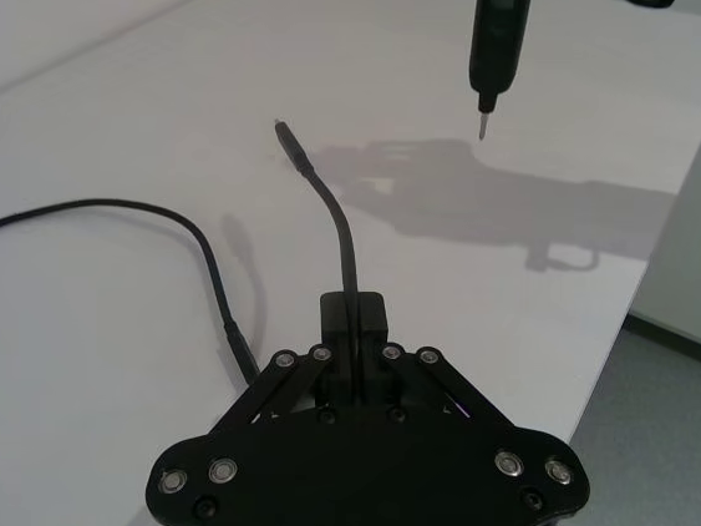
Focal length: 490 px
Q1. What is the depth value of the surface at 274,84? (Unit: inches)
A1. 16.6

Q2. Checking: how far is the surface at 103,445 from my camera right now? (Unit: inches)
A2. 8.3

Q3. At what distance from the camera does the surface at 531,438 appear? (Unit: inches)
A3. 4.2

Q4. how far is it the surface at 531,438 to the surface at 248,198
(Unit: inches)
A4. 9.9

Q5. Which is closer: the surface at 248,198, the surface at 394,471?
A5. surface at 394,471

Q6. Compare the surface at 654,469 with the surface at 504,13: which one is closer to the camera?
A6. surface at 504,13

